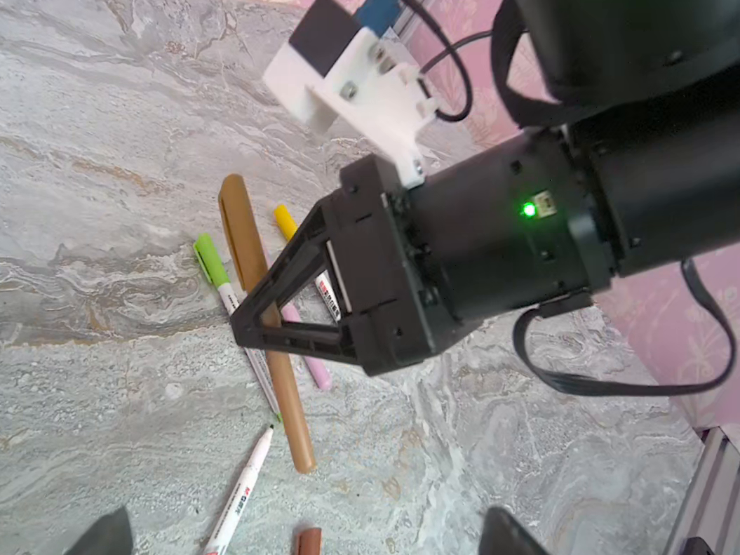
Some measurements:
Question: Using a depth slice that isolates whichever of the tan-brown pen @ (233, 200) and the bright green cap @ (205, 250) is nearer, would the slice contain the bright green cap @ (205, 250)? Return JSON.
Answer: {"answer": "no"}

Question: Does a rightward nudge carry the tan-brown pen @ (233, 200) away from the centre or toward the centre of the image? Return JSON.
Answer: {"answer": "toward the centre"}

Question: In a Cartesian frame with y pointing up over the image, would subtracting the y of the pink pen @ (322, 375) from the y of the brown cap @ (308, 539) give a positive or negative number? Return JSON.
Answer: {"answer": "negative"}

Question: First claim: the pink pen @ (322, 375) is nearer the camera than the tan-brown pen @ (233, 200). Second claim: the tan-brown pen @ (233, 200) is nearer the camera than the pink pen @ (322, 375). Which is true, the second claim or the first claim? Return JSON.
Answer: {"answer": "the second claim"}

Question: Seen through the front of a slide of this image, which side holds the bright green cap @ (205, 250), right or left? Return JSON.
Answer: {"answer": "left"}

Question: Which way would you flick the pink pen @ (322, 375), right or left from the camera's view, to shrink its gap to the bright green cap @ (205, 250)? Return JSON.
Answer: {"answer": "left"}

